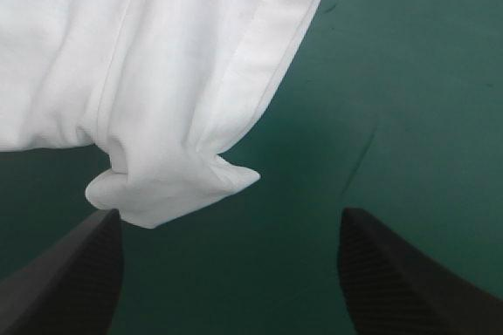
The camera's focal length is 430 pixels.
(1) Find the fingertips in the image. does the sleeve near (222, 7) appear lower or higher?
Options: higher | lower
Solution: higher
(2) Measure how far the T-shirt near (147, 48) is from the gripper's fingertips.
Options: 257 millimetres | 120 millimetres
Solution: 120 millimetres
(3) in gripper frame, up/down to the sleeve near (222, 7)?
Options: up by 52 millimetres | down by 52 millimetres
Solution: up by 52 millimetres
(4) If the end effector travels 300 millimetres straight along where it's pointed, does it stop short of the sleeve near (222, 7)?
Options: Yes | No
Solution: No
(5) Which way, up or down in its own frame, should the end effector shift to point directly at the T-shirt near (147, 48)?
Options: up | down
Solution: up
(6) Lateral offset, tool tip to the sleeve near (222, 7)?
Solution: Left by 2 millimetres.
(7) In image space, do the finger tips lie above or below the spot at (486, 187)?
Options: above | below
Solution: below
